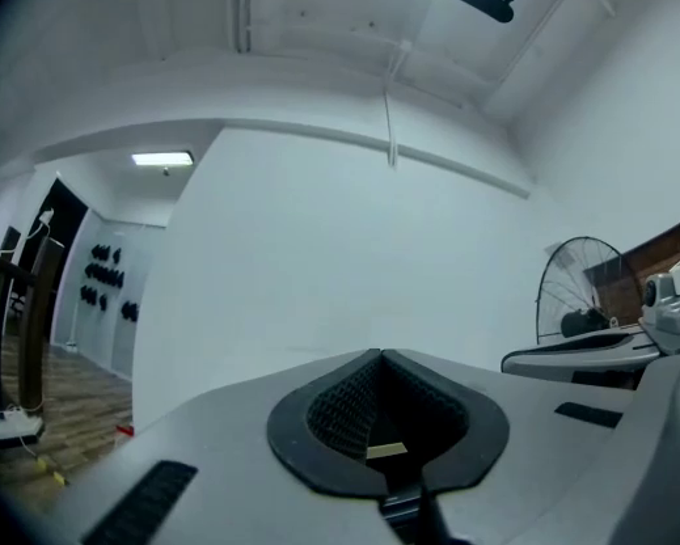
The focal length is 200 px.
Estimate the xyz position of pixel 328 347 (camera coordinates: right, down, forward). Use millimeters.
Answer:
(-46, 266, 695)

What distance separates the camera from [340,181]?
90.5 cm

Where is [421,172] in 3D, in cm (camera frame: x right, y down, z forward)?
(46.7, -59.2, 100.9)

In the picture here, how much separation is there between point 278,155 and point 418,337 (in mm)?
1074

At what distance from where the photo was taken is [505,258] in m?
0.91

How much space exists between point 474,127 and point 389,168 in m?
1.18

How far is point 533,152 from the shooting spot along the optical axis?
1.11 m

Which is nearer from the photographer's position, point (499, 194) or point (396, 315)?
point (396, 315)

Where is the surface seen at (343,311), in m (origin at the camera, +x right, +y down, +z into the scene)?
(0.013, 0.143, 0.737)

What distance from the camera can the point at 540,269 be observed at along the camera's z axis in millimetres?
935

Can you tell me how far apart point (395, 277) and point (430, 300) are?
0.19 metres

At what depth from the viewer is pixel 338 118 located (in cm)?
98.8

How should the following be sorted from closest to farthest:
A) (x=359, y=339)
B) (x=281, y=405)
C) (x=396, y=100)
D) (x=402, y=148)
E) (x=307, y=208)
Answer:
(x=281, y=405) → (x=359, y=339) → (x=307, y=208) → (x=402, y=148) → (x=396, y=100)

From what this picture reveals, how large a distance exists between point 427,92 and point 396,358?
2.23 meters

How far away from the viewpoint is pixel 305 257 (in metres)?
0.78

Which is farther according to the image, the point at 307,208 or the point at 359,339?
the point at 307,208

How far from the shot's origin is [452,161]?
102.1 centimetres

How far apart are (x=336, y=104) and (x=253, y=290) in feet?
4.02

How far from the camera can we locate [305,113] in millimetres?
965

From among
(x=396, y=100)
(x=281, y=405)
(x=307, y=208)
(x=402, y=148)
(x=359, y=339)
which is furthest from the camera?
(x=396, y=100)

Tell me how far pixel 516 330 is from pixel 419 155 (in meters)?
1.17

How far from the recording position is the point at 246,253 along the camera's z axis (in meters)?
0.75

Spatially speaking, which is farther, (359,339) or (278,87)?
(278,87)
